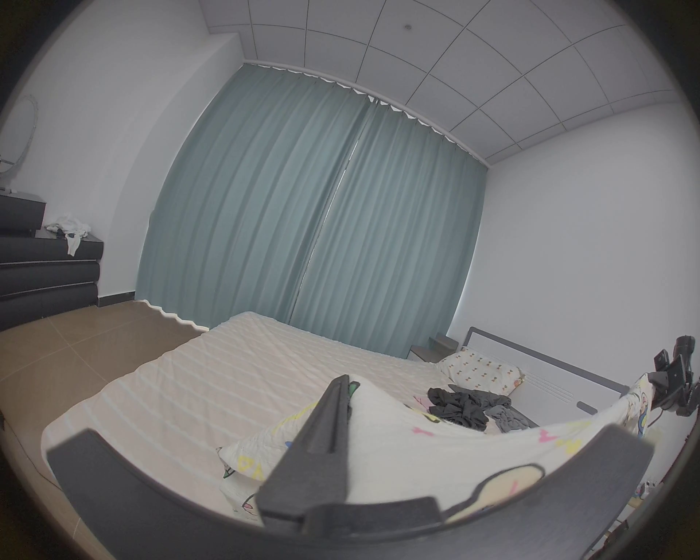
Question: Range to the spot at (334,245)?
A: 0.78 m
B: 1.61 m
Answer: B

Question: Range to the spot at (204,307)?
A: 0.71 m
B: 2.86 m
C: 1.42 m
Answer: C

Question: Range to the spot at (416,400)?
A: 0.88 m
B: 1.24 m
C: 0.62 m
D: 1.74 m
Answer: A

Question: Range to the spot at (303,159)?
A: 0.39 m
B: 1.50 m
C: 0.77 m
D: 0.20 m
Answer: B

